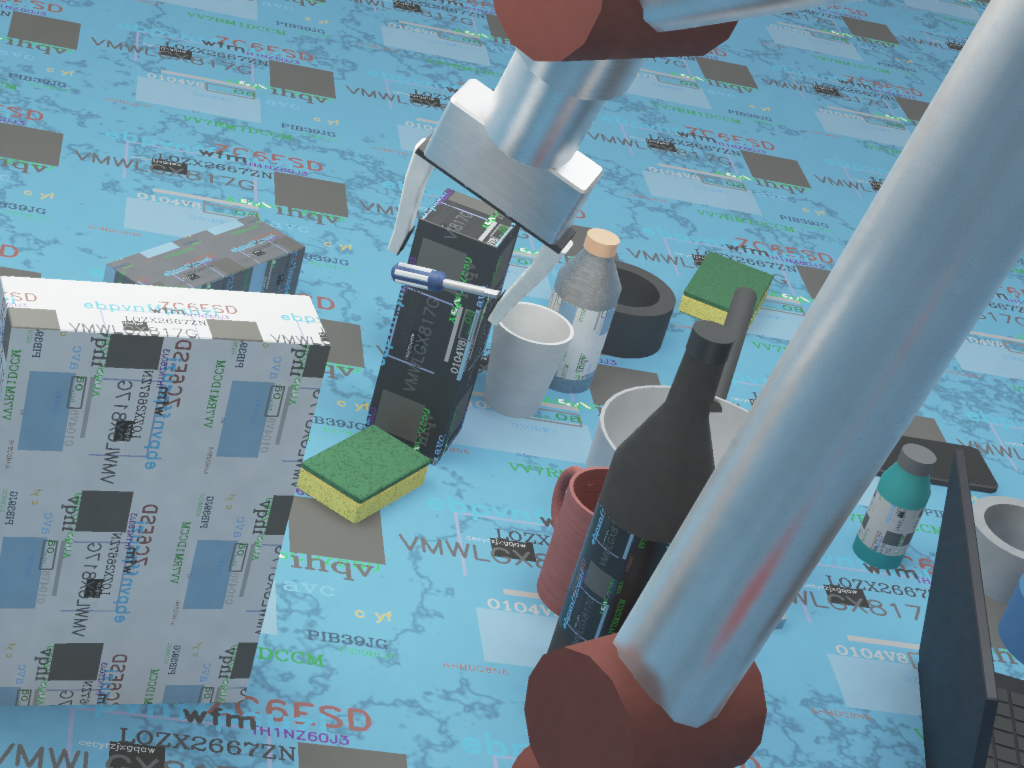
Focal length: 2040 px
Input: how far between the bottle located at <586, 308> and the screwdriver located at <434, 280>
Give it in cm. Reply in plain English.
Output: Roughly 42 cm.
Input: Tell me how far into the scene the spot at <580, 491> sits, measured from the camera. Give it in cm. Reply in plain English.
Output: It's about 159 cm away.
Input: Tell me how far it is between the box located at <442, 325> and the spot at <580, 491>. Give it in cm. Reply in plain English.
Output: Somewhere around 18 cm.
